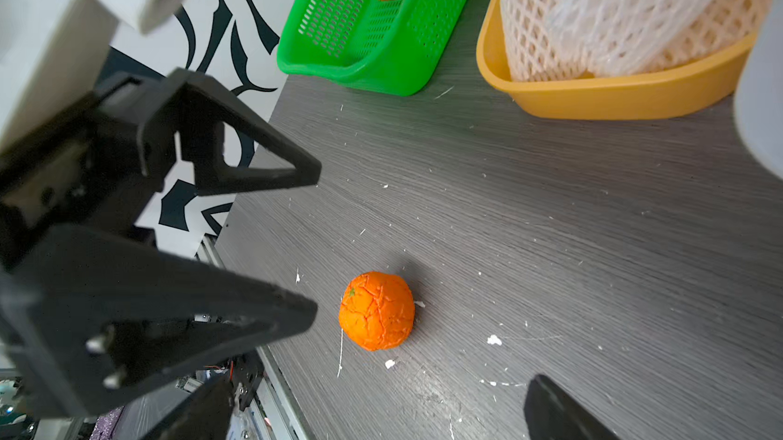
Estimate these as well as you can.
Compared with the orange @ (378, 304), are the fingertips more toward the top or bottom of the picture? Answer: Bottom
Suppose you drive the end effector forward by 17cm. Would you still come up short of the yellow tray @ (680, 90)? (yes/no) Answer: No
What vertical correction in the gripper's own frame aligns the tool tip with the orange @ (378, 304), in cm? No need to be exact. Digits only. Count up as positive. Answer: -9
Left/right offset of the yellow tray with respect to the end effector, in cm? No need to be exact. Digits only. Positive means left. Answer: -16
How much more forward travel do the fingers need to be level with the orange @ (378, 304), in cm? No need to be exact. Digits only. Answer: 14
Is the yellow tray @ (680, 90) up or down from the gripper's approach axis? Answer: up
